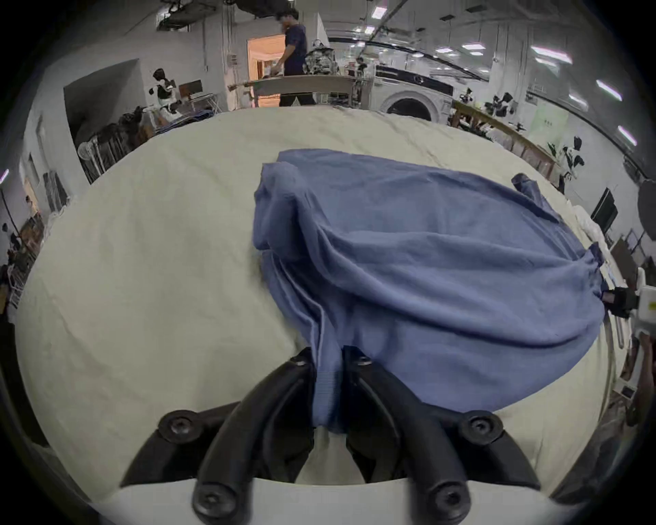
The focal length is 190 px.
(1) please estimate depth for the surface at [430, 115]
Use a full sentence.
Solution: The distance from the camera to the surface at [430, 115] is 39.9in.
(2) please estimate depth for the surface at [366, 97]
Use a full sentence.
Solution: The distance from the camera to the surface at [366, 97] is 39.5in.
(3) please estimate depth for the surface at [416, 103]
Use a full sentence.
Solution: The distance from the camera to the surface at [416, 103] is 37.7in.
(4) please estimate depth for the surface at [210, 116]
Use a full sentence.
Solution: The distance from the camera to the surface at [210, 116] is 22.0in.
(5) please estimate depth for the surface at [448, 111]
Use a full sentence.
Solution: The distance from the camera to the surface at [448, 111] is 36.9in.
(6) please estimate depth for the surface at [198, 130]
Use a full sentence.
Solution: The distance from the camera to the surface at [198, 130] is 16.1in.
